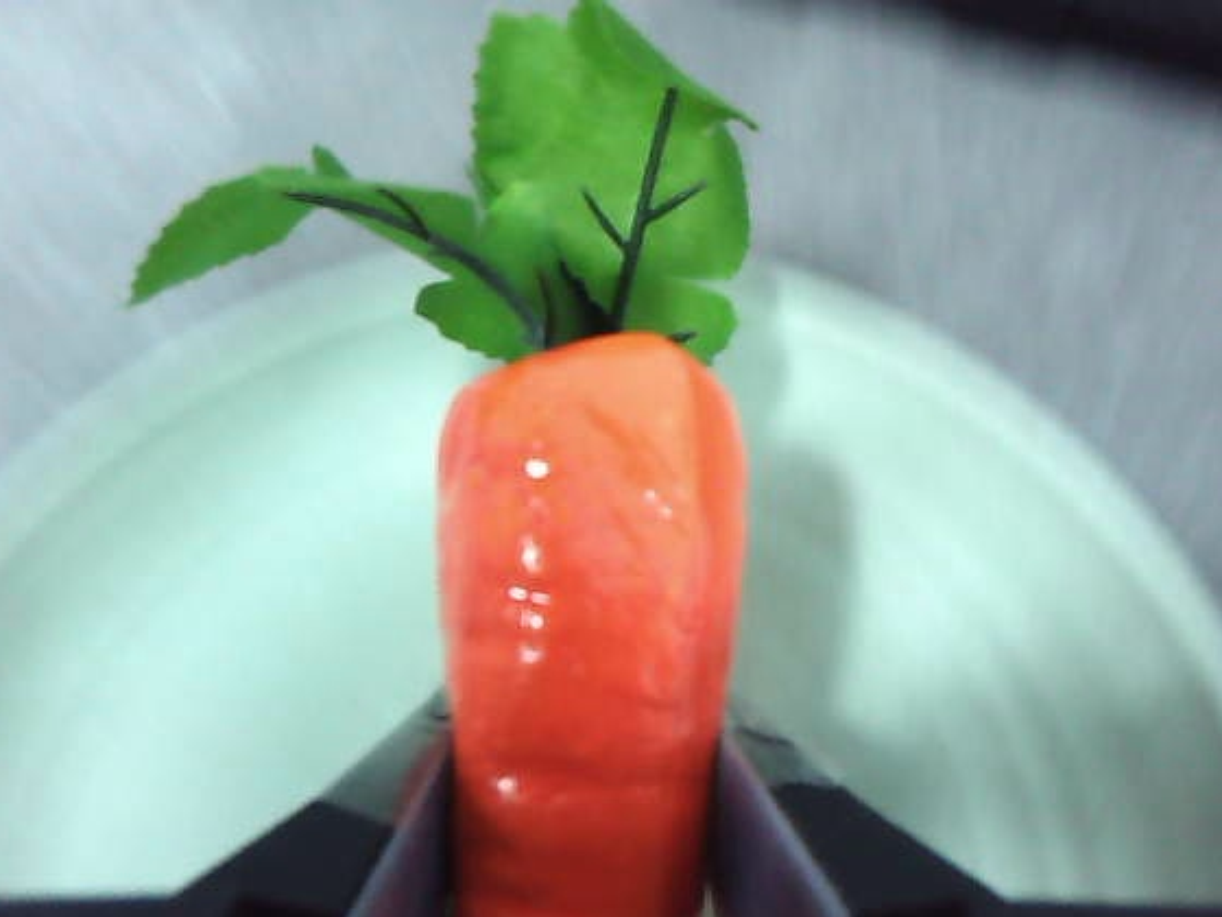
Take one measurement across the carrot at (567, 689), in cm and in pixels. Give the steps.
True size ≈ 3.1 cm
Edges: (448, 689), (725, 689)
Size in pixels = 725 - 448 = 277 px
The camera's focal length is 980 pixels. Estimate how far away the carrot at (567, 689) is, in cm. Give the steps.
Distance = focal length × true size / size in pixels = 980 × 3.1 / 277 = 11.0 cm
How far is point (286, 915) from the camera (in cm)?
7.1
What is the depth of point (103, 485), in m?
0.20
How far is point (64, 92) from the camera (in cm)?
26.1
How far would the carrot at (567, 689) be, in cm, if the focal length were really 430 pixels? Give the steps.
Distance = focal length × true size / size in pixels = 430 × 3.1 / 277 = 4.8 cm
